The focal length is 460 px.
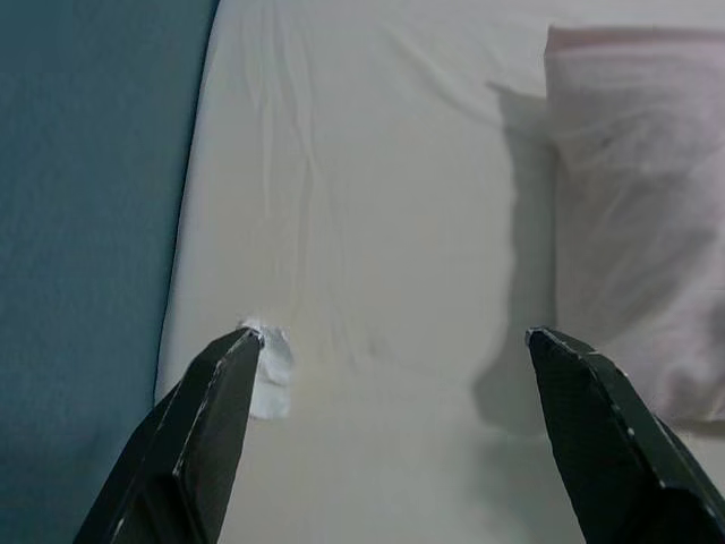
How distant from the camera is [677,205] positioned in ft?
0.961

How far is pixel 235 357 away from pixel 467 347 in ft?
1.010

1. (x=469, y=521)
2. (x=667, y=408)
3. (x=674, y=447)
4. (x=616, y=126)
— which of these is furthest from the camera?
(x=616, y=126)

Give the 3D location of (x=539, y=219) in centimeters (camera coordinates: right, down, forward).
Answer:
(16.7, -5.0, 44.4)

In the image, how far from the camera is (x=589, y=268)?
1.087ft

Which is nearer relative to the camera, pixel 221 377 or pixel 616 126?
pixel 221 377

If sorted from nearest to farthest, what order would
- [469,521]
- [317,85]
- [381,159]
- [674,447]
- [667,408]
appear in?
[674,447] < [667,408] < [469,521] < [381,159] < [317,85]

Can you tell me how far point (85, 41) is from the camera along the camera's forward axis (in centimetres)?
29.6

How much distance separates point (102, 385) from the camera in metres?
0.295

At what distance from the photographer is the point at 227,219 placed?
1.439ft

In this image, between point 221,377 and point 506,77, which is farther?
point 506,77

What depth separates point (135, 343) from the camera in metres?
0.346

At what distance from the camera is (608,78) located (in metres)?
0.394

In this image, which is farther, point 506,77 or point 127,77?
point 506,77

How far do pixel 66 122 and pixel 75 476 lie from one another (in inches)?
8.05

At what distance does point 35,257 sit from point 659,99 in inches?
16.89

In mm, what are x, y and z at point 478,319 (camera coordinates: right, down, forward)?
(95, 41, 391)

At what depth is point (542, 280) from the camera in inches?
16.14

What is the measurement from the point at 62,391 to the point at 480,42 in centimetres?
60.4

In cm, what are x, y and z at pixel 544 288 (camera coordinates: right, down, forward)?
(15.6, 1.5, 40.6)

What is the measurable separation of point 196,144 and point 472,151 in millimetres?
298

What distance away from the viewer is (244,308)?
38.8 cm

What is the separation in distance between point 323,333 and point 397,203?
155 mm
